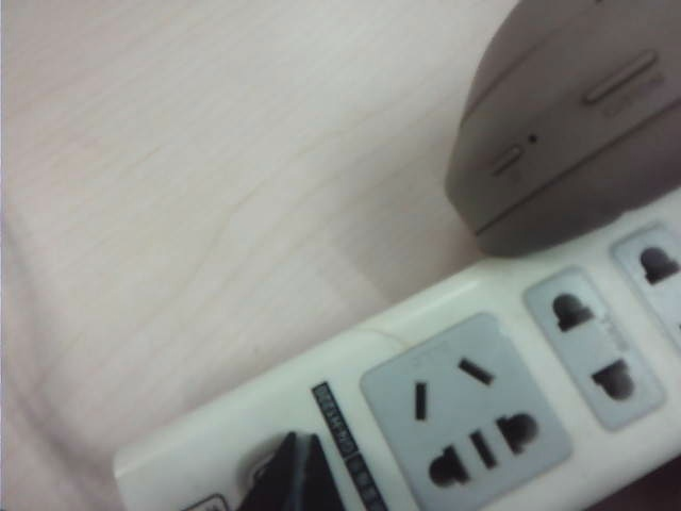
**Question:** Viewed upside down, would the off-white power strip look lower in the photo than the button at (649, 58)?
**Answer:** No

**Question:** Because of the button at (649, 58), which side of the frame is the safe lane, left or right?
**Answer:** Left

